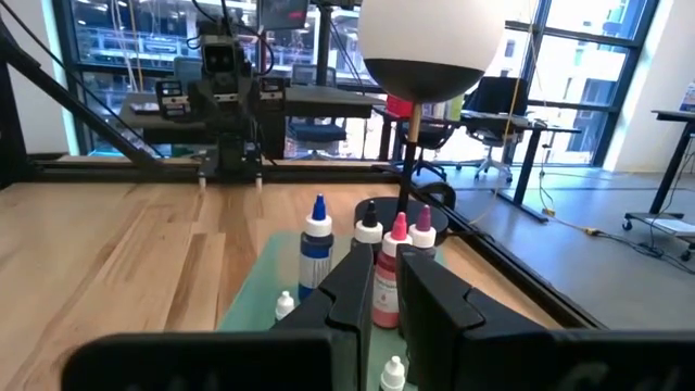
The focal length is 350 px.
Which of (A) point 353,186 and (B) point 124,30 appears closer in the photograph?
(A) point 353,186

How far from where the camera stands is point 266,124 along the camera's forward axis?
101.0cm

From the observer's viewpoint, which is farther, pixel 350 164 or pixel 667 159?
pixel 667 159

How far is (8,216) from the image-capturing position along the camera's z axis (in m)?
0.500

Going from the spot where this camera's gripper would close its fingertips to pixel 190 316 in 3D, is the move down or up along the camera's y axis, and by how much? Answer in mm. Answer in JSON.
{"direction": "down", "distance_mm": 100}

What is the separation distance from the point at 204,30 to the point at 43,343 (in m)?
0.462

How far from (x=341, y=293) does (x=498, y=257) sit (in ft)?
1.551

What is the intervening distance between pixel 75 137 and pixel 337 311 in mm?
3657

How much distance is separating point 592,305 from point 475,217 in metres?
1.094

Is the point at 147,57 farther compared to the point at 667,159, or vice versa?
the point at 667,159

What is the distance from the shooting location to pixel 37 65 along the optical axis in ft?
1.893

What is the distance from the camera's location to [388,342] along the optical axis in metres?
0.339

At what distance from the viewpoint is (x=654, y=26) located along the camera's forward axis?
3.965 meters

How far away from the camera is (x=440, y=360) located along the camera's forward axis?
6.9 cm

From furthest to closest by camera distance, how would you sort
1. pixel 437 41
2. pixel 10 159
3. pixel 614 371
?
pixel 10 159, pixel 437 41, pixel 614 371

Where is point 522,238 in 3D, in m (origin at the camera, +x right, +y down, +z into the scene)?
(1.228, 0.298, 2.543)

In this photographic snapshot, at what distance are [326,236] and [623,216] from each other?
3638mm

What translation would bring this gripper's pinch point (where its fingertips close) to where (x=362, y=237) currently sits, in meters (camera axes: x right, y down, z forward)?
(-0.001, 0.021, 0.241)

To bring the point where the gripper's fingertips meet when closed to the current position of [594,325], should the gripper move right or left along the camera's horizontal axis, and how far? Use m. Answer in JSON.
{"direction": "right", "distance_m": 0.245}

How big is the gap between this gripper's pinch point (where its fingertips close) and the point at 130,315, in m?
0.338

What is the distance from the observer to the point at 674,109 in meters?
4.222

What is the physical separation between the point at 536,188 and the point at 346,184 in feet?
11.267

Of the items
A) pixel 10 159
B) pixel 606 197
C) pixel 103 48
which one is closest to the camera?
pixel 10 159

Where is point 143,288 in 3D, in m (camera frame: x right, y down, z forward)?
(-0.227, 0.099, 0.380)

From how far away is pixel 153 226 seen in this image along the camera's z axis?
1.684 feet

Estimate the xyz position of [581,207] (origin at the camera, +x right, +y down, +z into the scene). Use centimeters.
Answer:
(208.5, 9.9, 319.9)

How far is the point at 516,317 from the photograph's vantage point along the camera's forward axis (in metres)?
0.062
